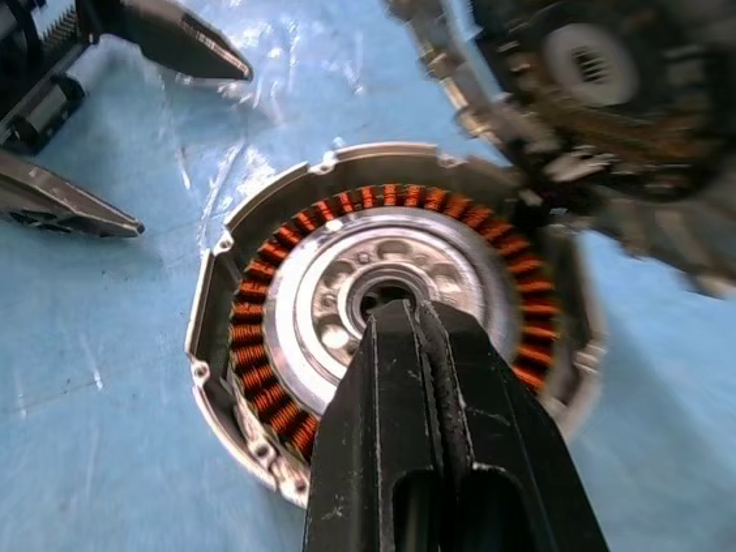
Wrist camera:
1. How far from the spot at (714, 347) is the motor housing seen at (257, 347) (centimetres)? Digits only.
12.0
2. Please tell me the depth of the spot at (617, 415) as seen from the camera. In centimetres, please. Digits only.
13.2
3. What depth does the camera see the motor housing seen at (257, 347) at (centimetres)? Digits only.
11.7
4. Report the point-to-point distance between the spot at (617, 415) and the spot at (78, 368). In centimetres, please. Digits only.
15.1
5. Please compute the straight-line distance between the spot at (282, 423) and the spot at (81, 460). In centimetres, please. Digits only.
7.2
